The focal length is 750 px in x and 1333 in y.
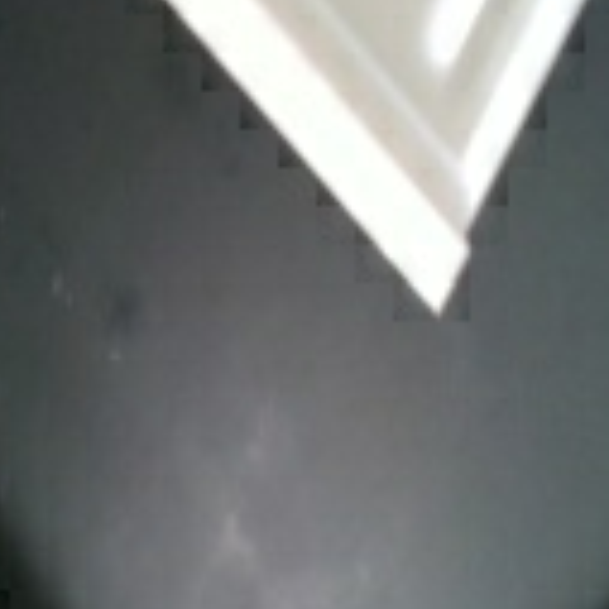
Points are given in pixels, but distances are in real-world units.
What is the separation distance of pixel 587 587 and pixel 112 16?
130 millimetres

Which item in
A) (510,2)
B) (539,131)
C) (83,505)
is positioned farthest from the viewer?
(83,505)

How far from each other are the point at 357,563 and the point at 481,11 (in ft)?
0.34

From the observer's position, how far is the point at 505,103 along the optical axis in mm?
96

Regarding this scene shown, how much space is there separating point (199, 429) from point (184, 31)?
54 mm

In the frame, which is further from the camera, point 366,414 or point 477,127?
point 366,414

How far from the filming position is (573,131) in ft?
0.51

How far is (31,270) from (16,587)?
5.2cm

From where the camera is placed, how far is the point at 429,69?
0.326 feet

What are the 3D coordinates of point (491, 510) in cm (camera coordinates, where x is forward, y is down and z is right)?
(18.0, 2.7, 4.3)

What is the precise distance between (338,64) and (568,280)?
0.09 metres

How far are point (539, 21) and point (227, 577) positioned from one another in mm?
120

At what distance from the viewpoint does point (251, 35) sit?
3.63 inches

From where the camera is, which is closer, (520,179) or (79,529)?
(520,179)

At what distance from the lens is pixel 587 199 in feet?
0.53

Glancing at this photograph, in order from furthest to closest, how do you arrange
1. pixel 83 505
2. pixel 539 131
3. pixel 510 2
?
pixel 83 505 → pixel 539 131 → pixel 510 2

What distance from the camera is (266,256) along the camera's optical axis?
0.544 ft

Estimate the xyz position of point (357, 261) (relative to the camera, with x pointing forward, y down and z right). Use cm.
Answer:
(16.5, -0.5, 1.1)

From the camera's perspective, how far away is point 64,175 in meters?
0.16

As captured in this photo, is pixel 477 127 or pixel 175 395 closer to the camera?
pixel 477 127

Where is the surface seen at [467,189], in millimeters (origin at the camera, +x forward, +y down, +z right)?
(99, -8, 21)

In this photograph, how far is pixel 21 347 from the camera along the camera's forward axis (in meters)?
0.17

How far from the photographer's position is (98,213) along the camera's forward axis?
165 millimetres
